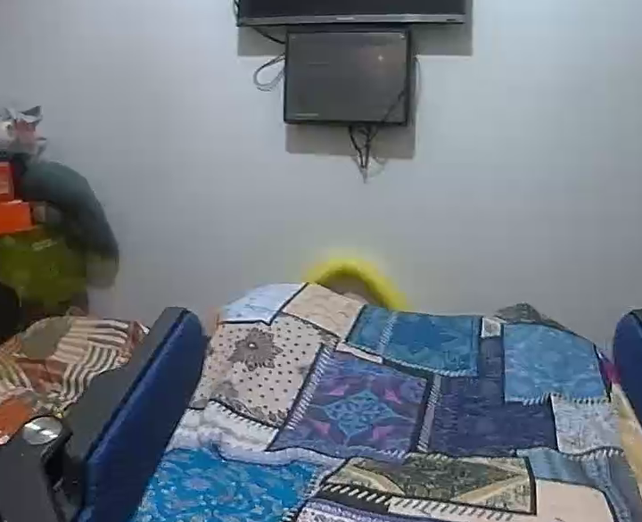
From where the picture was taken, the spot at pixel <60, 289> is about 1.86 meters away.
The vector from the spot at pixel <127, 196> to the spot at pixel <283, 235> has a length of 0.63 meters.
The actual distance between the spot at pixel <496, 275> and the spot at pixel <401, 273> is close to 0.30 meters.
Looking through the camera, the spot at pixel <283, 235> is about 1.84 meters away.
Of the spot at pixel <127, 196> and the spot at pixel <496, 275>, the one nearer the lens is the spot at pixel <496, 275>.
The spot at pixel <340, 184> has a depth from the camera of 1.75 meters.
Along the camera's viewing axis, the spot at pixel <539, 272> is 1.66 meters out.
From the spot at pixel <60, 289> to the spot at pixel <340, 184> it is 1.08 meters.
